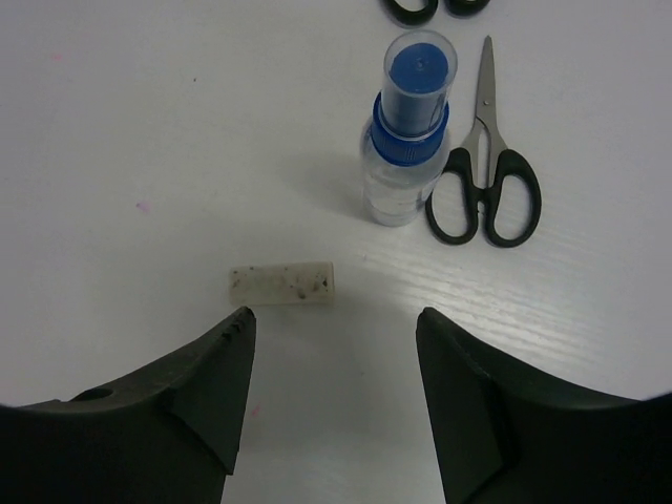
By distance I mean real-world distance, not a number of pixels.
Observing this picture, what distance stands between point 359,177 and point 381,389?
11.1 cm

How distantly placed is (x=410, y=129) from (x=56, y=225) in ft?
0.719

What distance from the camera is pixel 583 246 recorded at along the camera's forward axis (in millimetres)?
209

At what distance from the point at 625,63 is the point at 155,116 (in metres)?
0.259

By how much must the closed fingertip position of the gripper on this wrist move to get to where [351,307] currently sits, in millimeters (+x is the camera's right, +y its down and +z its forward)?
(7, 4, 67)

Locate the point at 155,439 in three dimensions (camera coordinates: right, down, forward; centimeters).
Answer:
(-3.1, 3.1, 6.9)

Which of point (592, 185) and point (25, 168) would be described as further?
point (25, 168)

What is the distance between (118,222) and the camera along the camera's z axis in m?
0.231

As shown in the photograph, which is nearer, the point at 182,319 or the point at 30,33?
the point at 182,319

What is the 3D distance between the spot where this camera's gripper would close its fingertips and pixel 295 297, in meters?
0.063

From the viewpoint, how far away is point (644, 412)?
42mm

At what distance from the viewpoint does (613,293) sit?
0.205m

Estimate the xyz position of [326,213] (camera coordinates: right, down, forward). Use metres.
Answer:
(-0.008, -0.022, 0.222)

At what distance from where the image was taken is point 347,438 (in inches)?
8.21

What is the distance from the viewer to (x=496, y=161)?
0.214m

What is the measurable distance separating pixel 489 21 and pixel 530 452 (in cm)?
23.3

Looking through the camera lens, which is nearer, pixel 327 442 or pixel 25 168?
pixel 327 442

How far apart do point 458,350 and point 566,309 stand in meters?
0.135

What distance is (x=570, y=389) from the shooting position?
0.250 ft

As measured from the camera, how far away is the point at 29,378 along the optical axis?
22.5 centimetres

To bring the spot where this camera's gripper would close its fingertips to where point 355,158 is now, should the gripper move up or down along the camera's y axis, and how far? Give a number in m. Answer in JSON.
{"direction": "up", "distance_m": 0.076}

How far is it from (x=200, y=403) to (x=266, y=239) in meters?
0.139

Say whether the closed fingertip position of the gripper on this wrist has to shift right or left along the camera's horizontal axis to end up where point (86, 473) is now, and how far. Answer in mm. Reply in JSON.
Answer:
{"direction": "left", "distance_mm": 32}

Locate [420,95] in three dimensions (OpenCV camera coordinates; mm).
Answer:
(19, -38, 97)

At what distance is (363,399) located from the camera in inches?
8.27
